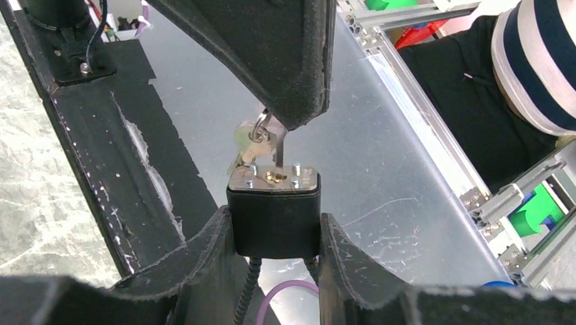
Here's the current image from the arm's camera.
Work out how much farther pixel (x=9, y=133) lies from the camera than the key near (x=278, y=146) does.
It's 10.9 inches farther away.
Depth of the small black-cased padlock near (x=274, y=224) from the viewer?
5.0 inches or so.
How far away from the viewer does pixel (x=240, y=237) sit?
Roughly 4.3 inches.
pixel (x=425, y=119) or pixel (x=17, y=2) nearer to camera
Pixel (x=17, y=2).
